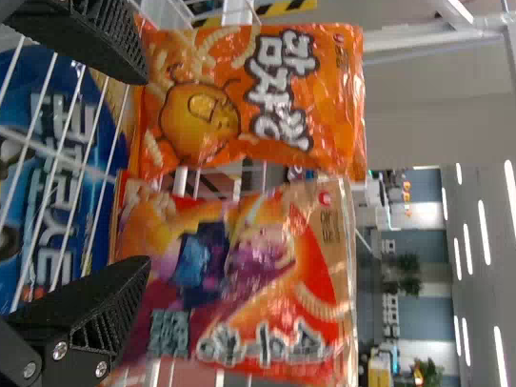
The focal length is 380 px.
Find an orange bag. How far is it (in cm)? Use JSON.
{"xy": [214, 94], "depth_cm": 33.0}
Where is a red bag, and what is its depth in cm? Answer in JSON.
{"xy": [243, 275], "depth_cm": 27.1}
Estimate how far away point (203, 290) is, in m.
0.266
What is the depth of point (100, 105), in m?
0.334
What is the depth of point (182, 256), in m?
0.274
